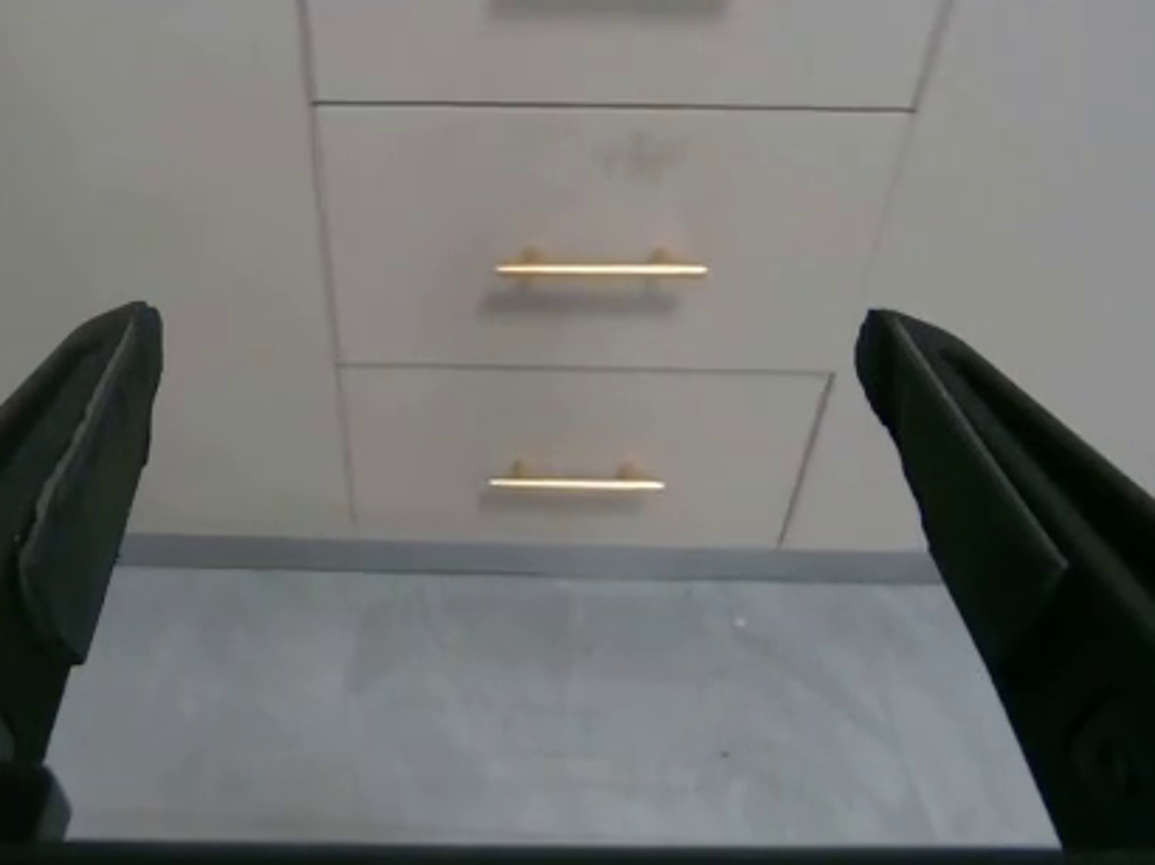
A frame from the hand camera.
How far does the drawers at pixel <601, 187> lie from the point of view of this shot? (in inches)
24.9 inches
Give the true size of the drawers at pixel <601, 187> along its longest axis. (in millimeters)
382 millimeters
